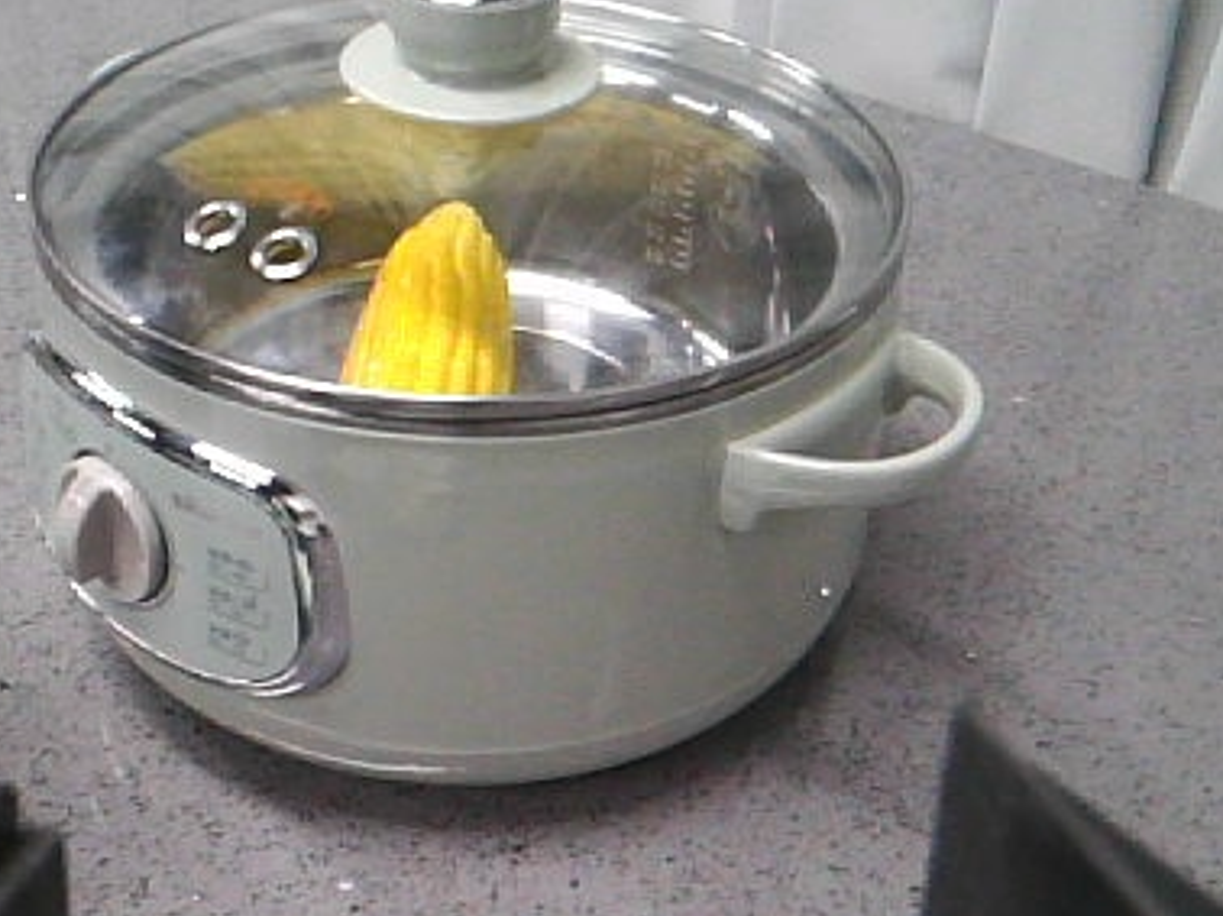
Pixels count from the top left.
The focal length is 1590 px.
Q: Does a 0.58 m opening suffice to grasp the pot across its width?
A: Yes
